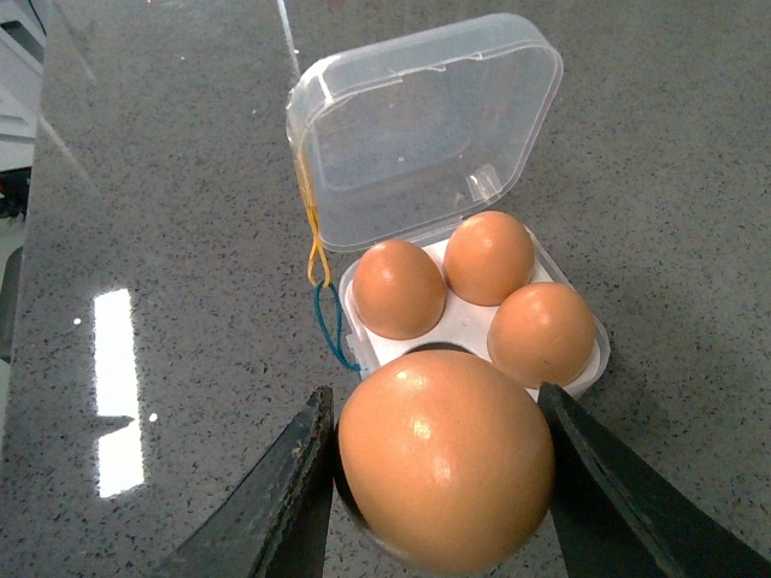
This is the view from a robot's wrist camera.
(1) Determine whether the smooth orange-brown egg at [400, 289] is wider than 10 centimetres.
Solution: No.
